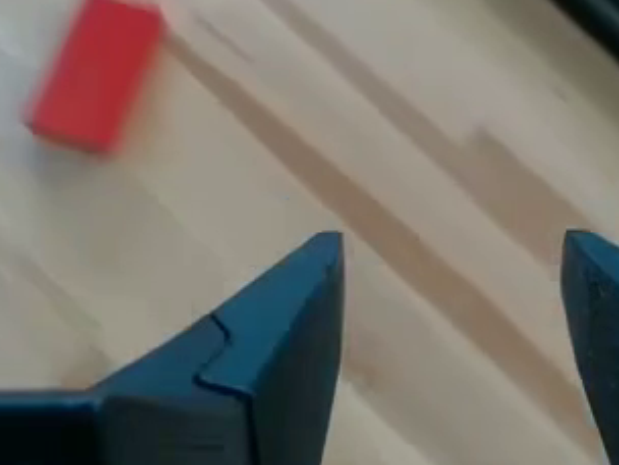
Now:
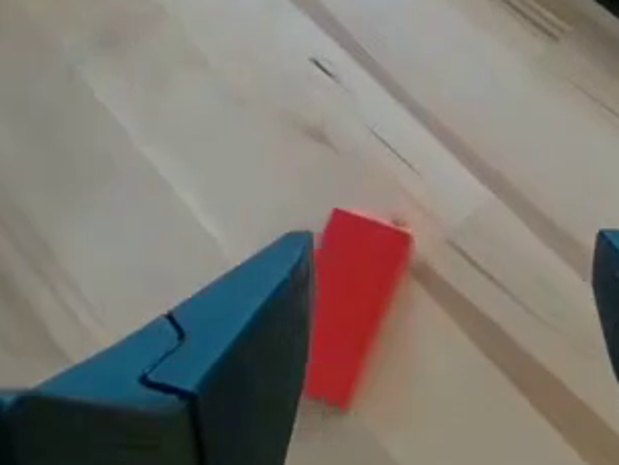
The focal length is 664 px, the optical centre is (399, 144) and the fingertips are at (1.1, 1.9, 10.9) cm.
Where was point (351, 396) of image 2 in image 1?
[108, 148]
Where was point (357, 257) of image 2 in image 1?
[110, 30]
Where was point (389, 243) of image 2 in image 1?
[141, 18]
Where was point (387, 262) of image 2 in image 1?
[143, 37]
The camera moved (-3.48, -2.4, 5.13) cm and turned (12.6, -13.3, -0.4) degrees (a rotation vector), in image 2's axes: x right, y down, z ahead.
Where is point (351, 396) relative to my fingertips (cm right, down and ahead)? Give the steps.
Same point in image 1: (108, 148)
Lens distortion: small
Without the rotation = (108, 148) rotated by (-12.6, 13.3, 0.4) degrees = (273, 290)
Disparity in y = 290 - 396 = -106 px
Pixels from centre = 290 - 144 = 146 px
Depth = (focal length * move down - pixels from centre * move ahead) / disparity = (664 * (-2.4) - 146 * 5.13) / (-106) = (-1593.6 - 748.98) / (-106) = -2342.58 / (-106) = 22.1 cm
Right of the camera = (x - centre x) * depth / focal length = (351 - 399) * 22.1 / 664 = -1.6 cm
Down from the camera = (y - centre y) * depth / focal length = (396 - 144) * 22.1 / 664 = 8.4 cm
Offset = (right, down, depth) - fingertips = (-1.6, 8.4, 22.1) - (1.1, 1.9, 10.9) = (-2.7, 6.5, 11.2) cm
Is that point where the fingertips would close? no
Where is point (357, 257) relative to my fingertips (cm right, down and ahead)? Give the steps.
Same point in image 1: (110, 30)
Lens distortion: small
Without the rotation = (110, 30) rotated by (-12.6, 13.3, 0.4) degrees = (282, 179)
Disparity in y = 179 - 257 = -78 px
Pixels from centre = 179 - 144 = 35 px
Depth = (focal length * move down - pixels from centre * move ahead) / disparity = (664 * (-2.4) - 35 * 5.13) / (-78) = (-1593.6 - 179.55) / (-78) = -1773.15 / (-78) = 22.7 cm
Right of the camera = (x - centre x) * depth / focal length = (357 - 399) * 22.7 / 664 = -1.4 cm
Down from the camera = (y - centre y) * depth / focal length = (257 - 144) * 22.7 / 664 = 3.9 cm
Offset = (right, down, depth) - fingertips = (-1.4, 3.9, 22.7) - (1.1, 1.9, 10.9) = (-2.5, 2.0, 11.8) cm
Is that point where the fingertips would close? no
